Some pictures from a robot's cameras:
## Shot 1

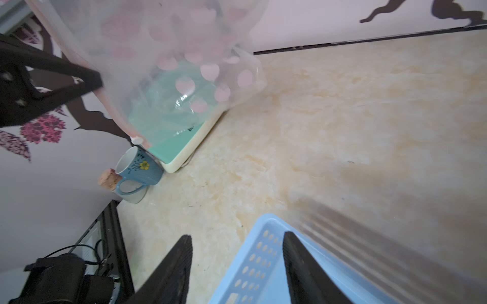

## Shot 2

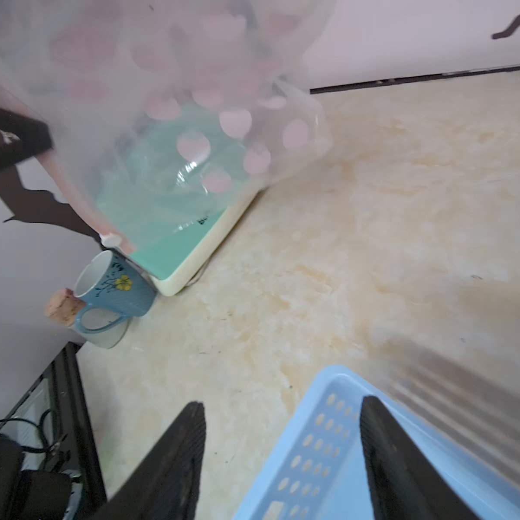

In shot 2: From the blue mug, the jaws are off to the right as seen in the photo.
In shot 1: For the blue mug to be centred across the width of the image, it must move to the right.
